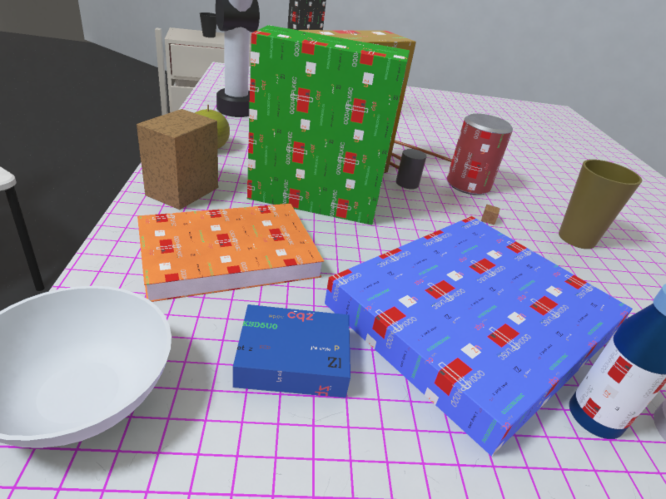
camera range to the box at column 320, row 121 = 0.558 metres
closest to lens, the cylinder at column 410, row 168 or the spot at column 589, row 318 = the spot at column 589, row 318
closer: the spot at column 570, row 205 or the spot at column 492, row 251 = the spot at column 492, row 251
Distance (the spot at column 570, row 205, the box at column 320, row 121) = 0.365 metres
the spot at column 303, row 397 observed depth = 0.387 metres
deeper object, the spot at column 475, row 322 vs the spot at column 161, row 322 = the spot at column 475, row 322
